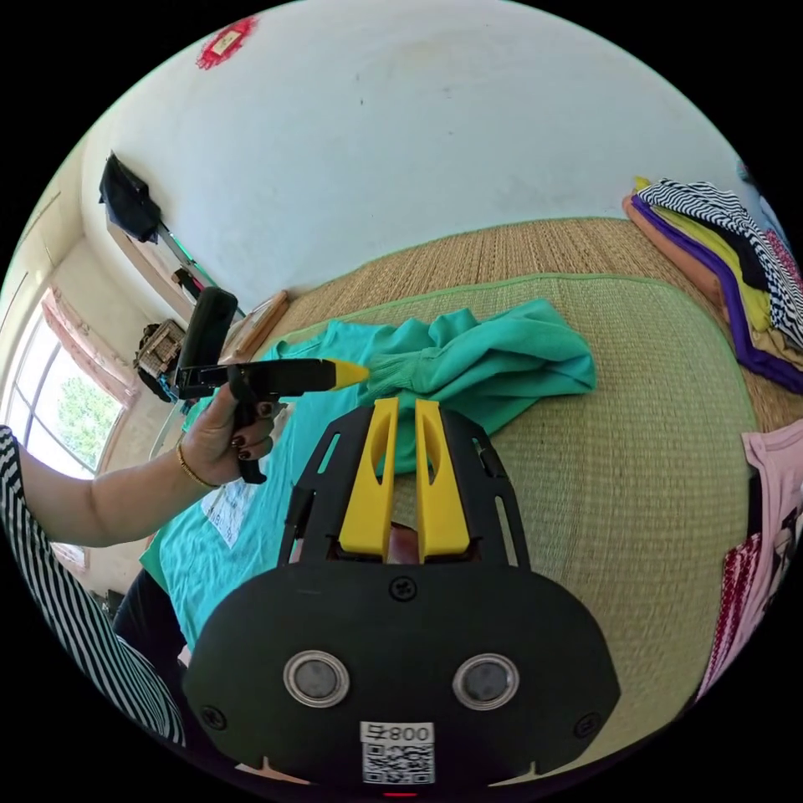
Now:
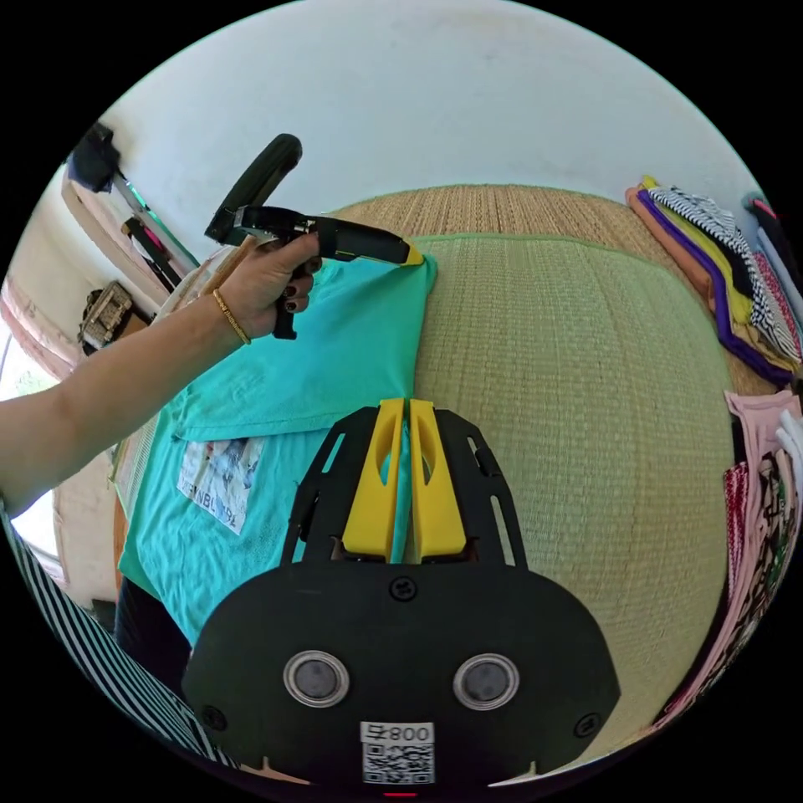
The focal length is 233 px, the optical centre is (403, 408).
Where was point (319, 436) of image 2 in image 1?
[291, 481]
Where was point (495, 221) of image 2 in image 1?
[475, 270]
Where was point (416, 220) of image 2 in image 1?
[406, 280]
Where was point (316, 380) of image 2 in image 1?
[299, 435]
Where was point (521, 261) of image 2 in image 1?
[486, 313]
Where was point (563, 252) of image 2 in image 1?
[534, 293]
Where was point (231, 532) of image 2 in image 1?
[226, 546]
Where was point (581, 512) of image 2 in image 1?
hidden
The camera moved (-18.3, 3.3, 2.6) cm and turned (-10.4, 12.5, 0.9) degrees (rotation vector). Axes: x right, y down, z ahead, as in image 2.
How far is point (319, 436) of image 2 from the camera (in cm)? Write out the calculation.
In image 1: (291, 481)
Lens distortion: too large to triangulate
Estimated depth ≈ 37.9 cm
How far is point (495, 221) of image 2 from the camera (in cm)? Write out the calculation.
In image 1: (475, 270)
Lens distortion: too large to triangulate
Estimated depth ≈ 50.0 cm
